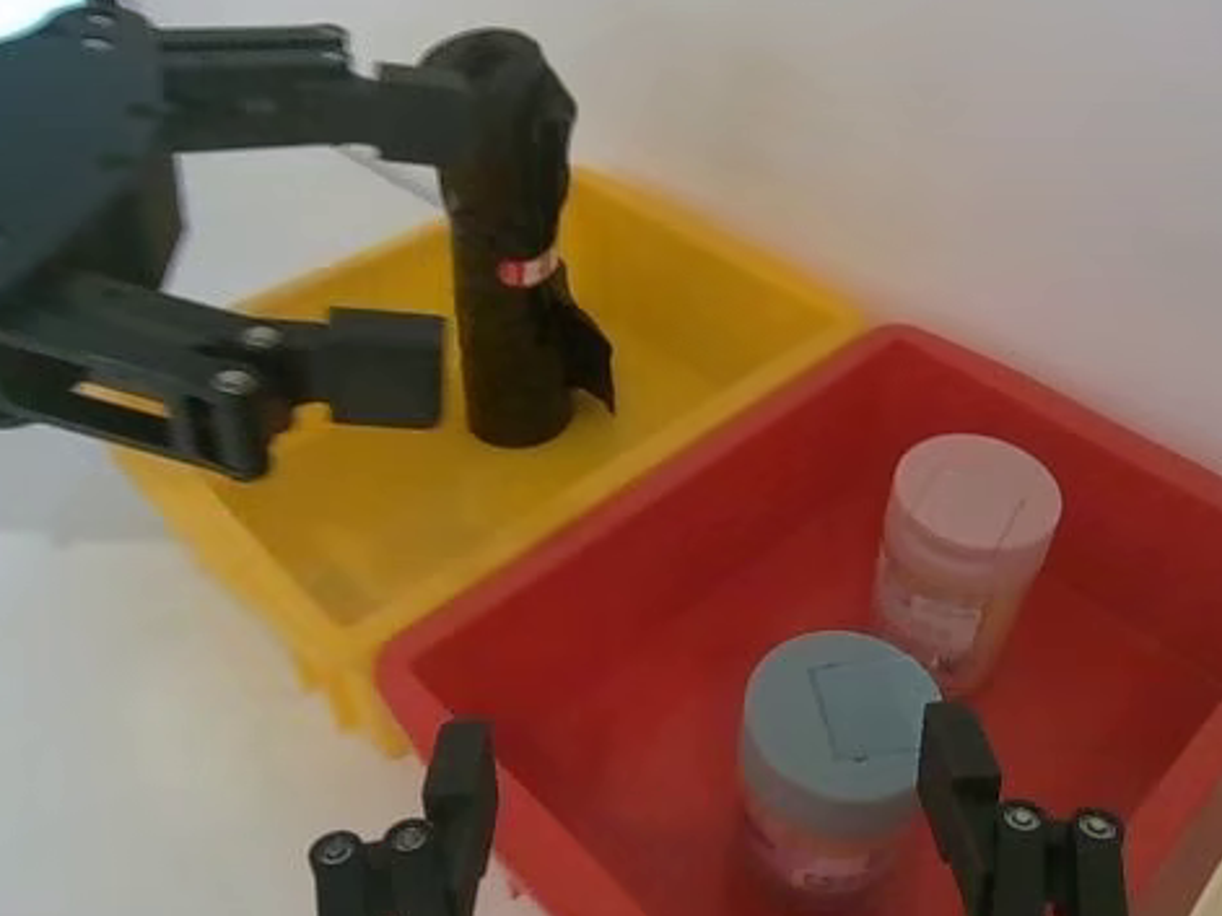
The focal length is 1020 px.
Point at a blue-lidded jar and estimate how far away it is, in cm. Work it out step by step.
Location: (839, 764)
Opposite edges: (802, 890), (856, 631)
Size in pixels = √((856 − 802)² + (890 − 631)²) = 265 px
True size ≈ 6.8 cm
Distance from the camera = focal length × true size ÷ size in pixels = 1020 × 6.8 ÷ 265 = 26.2 cm
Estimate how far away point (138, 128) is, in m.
0.163
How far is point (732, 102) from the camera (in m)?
0.417
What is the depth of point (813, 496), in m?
0.397
